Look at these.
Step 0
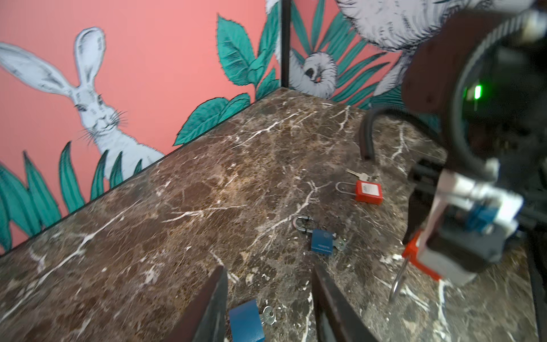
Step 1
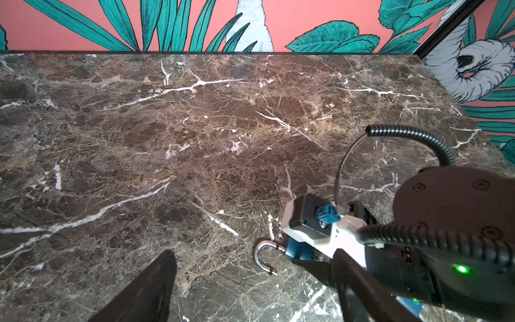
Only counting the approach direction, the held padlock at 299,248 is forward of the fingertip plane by 11.7 centimeters.
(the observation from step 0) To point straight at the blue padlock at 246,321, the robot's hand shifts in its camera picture down.
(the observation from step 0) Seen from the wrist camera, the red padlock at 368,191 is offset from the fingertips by 20.6 centimeters right.
